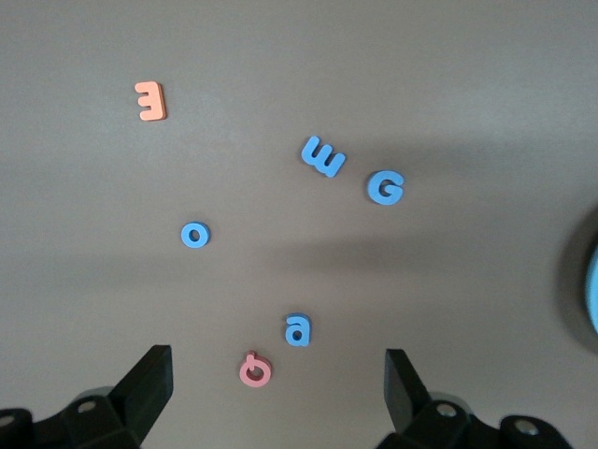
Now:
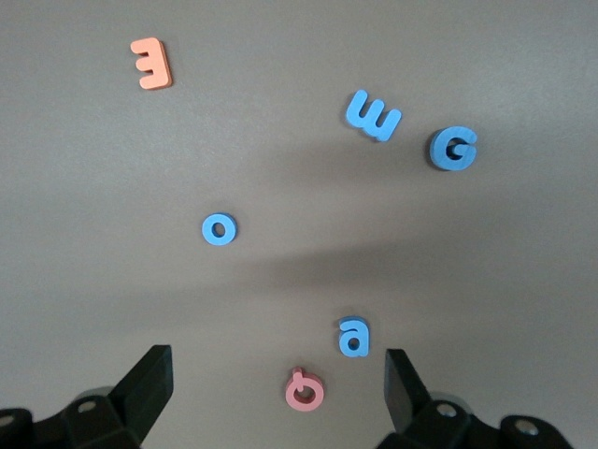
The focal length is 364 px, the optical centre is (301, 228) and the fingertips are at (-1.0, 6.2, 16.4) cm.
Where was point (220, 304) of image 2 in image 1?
[192, 295]
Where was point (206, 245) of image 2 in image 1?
[183, 247]
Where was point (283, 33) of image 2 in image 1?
[256, 85]
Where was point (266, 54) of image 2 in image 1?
[242, 101]
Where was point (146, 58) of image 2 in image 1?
[146, 96]
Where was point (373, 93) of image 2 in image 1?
[324, 138]
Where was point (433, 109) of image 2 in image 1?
[370, 156]
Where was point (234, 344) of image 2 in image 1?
[200, 328]
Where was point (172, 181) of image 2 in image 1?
[160, 193]
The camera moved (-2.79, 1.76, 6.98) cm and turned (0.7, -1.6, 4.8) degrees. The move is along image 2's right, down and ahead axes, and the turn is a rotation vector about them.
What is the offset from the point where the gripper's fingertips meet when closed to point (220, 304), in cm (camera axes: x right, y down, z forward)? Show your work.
In image 1: (192, 295)
Lens distortion: small, but the shift is too small to rely on once the turn is undone
Depth ≈ 29.3 cm
Right of the camera = (x - centre x) · depth / focal length = (220 - 301) · 29.3 / 364 = -6.5 cm
Down from the camera = (y - centre y) · depth / focal length = (304 - 228) · 29.3 / 364 = 6.1 cm
Offset = (right, down, depth) - fingertips = (-6.5, 6.1, 29.3) - (-1.0, 6.2, 16.4) = (-5.5, -0.1, 12.9) cm
If I closed now, would that point be between the fingertips? no
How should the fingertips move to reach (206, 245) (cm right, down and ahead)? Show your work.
In image 1: (183, 247)
Lens distortion: small, but the shift is too small to rely on once the turn is undone
Depth ≈ 28.2 cm
Right of the camera = (x - centre x) · depth / focal length = (206 - 301) · 28.2 / 364 = -7.4 cm
Down from the camera = (y - centre y) · depth / focal length = (245 - 228) · 28.2 / 364 = 1.3 cm
Offset = (right, down, depth) - fingertips = (-7.4, 1.3, 28.2) - (-1.0, 6.2, 16.4) = (-6.4, -4.9, 11.8) cm
If I closed now, would that point be between the fingertips? no
